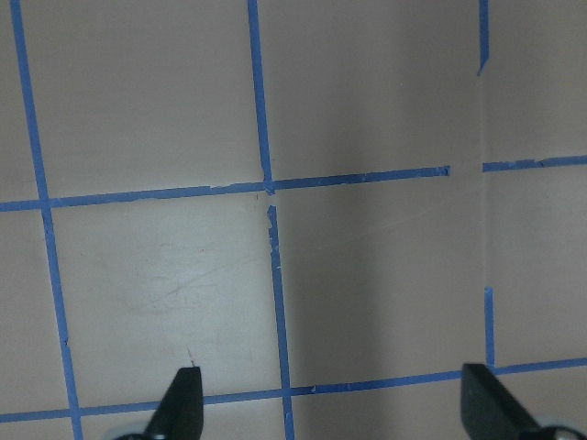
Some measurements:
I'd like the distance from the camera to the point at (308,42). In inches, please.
It's roughly 17.5 inches from the lens.
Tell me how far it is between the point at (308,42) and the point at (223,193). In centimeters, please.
Best guess: 18.3 centimeters.
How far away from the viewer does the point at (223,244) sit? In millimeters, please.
466 millimeters from the camera.
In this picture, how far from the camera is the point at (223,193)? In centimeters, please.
Roughly 45.9 centimeters.
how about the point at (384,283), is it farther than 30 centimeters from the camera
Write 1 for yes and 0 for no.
1
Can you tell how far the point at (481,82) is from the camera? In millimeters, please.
I'd estimate 457 millimeters.
